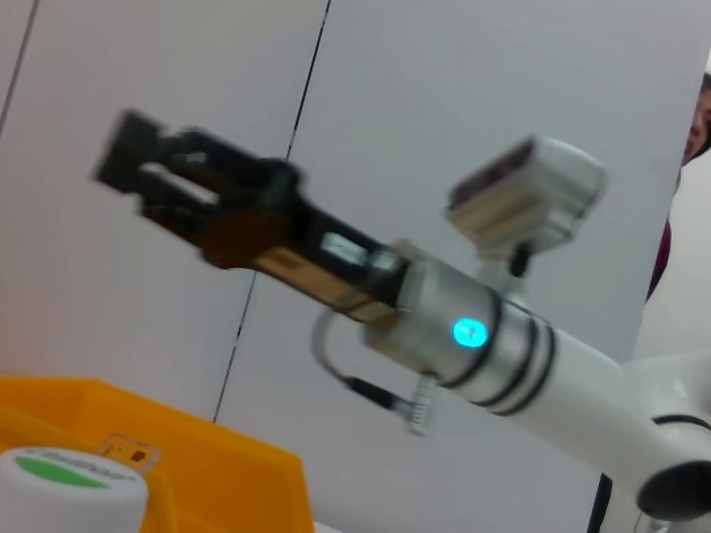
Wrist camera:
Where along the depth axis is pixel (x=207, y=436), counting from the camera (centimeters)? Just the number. 53.2
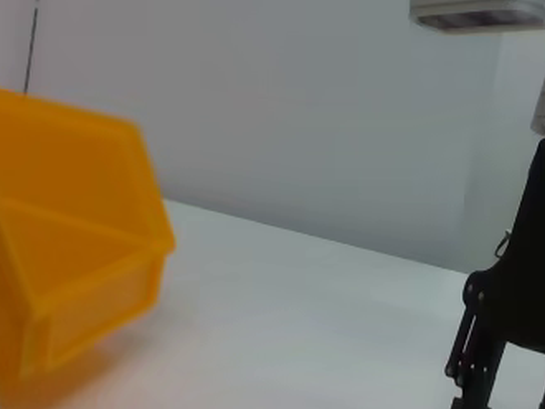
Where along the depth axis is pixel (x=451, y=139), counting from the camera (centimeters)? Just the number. 84.3
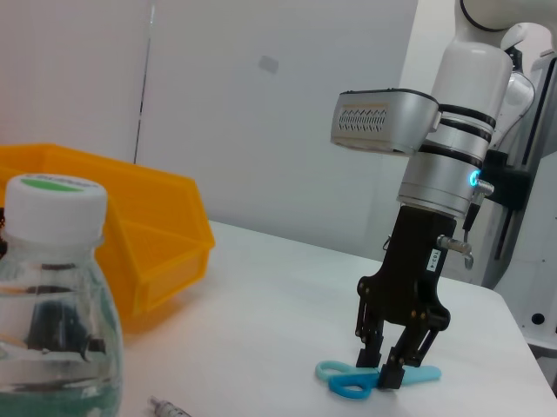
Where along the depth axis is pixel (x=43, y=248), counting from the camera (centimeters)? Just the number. 17.3
